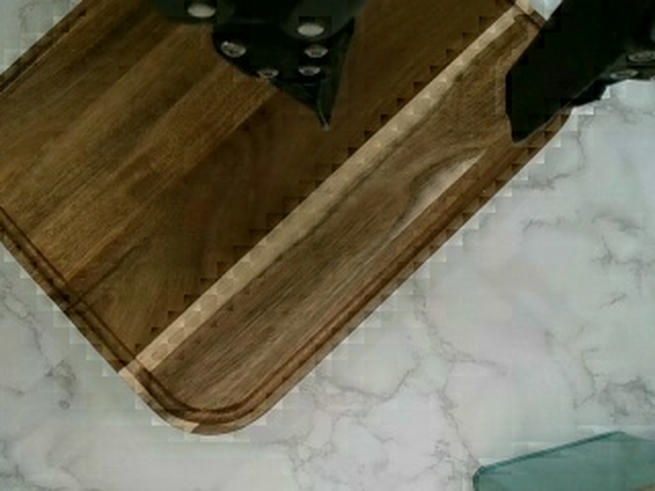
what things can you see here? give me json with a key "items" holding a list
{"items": ["wooden cutting board", "black gripper fingers", "teal object", "marble-patterned surface"]}
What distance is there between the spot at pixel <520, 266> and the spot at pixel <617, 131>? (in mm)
123
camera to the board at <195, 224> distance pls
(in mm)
443
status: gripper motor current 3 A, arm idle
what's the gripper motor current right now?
3 A
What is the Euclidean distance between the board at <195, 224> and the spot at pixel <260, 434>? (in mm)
154
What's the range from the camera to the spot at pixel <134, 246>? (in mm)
441
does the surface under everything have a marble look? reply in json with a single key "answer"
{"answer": "yes"}
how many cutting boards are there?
just one
